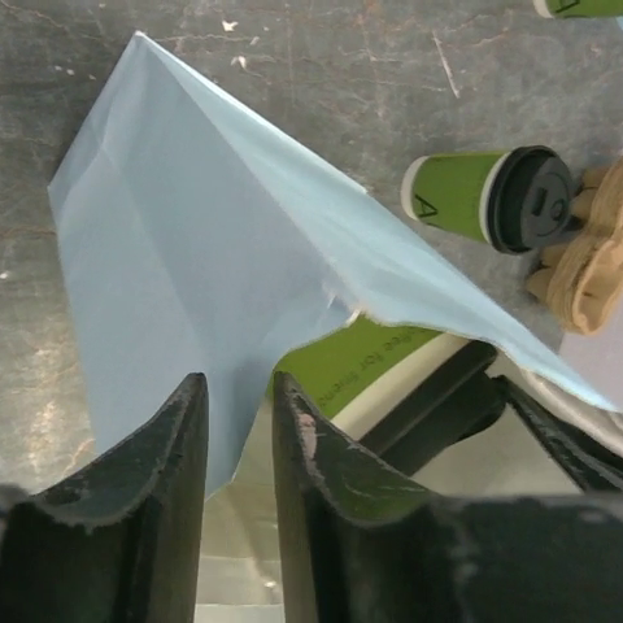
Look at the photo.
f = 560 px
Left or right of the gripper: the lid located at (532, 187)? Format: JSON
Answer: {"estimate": "right"}
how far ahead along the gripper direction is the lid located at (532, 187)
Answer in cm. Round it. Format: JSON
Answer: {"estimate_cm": 26}
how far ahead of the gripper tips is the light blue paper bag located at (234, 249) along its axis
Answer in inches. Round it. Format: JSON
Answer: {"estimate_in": 2}
